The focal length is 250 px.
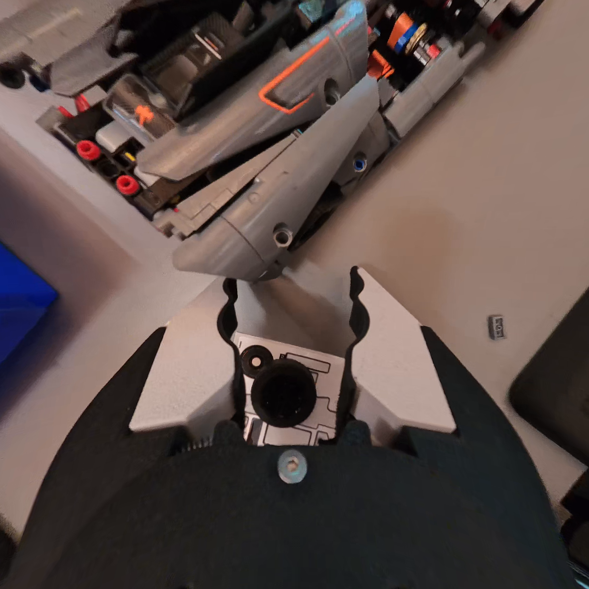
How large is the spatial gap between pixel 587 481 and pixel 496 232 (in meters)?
0.294

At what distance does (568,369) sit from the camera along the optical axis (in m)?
0.157

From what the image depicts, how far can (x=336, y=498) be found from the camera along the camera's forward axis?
4.5 cm

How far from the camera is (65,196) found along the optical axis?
0.543 feet

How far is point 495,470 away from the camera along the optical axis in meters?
0.052

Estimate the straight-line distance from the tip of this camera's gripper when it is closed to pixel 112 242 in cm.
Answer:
12.6

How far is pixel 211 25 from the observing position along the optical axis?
7.7cm

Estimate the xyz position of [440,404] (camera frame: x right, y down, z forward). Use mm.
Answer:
(38, 29, 64)

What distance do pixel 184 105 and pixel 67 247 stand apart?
0.514 feet

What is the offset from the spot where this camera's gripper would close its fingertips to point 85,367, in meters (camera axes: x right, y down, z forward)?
(-0.144, 0.066, 0.019)

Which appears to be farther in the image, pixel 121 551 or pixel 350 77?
pixel 350 77

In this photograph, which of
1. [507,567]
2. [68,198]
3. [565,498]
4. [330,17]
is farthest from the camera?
[565,498]

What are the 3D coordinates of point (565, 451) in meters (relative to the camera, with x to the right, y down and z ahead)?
(0.192, 0.111, 0.175)

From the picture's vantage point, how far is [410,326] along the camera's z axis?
0.295 ft

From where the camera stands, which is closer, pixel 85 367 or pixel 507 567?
pixel 507 567

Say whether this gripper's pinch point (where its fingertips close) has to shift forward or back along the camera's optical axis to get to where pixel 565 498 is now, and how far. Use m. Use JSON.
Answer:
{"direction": "forward", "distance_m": 0.131}

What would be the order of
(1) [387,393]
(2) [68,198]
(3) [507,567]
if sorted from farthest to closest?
(2) [68,198] → (1) [387,393] → (3) [507,567]

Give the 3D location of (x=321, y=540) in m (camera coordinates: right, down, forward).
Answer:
(0.004, 0.040, 0.040)

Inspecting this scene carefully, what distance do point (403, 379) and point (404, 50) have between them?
7.04 inches

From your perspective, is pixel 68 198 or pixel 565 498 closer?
pixel 68 198

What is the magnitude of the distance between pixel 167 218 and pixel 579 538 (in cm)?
50.1

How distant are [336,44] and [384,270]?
11.9 cm

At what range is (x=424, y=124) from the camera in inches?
6.51

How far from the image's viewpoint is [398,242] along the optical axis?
16.9 cm

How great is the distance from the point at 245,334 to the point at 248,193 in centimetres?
10.8

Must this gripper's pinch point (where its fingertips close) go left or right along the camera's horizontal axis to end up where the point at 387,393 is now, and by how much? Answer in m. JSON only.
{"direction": "right", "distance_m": 0.025}

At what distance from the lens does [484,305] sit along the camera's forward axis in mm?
171
